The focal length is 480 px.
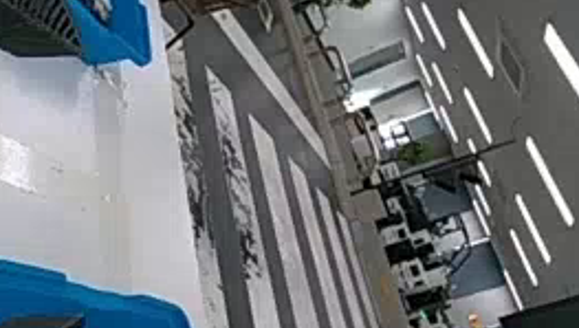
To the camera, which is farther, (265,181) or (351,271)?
(351,271)

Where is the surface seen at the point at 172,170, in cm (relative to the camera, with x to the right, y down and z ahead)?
(-17.8, 1.0, 71.4)

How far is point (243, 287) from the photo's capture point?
270.2cm

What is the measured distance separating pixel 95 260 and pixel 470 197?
9808 mm

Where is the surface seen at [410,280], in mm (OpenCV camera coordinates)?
(2413, 2358, 9715)

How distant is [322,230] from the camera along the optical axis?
17.097 ft

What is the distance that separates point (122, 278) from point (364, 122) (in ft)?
24.86

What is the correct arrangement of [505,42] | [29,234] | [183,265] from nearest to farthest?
[29,234], [183,265], [505,42]

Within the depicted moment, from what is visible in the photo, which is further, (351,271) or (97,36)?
(351,271)

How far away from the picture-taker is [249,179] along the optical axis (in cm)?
352.9

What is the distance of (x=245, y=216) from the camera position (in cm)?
314.1

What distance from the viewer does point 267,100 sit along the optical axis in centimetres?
506.2

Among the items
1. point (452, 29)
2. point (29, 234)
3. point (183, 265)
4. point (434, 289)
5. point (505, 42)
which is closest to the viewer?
point (29, 234)

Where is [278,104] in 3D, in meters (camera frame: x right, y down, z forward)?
(-0.141, -0.683, 5.572)

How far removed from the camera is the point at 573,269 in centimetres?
690.8

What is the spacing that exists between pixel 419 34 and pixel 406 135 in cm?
158.0

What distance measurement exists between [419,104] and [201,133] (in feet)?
18.09

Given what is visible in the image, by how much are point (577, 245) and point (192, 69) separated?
559.7cm

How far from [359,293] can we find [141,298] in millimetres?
5870

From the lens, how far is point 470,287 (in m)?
10.11

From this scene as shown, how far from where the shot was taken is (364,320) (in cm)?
557.5

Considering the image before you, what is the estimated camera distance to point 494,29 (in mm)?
6243

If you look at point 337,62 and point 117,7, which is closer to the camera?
point 117,7
